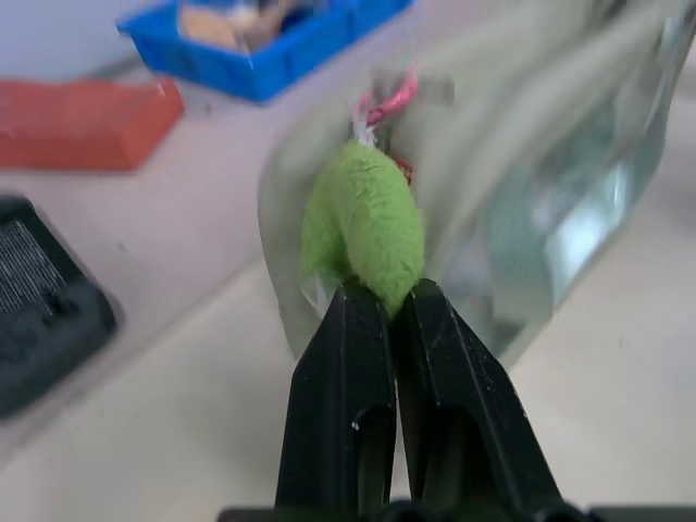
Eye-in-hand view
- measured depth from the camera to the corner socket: Corner socket not found
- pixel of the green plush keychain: (361,227)
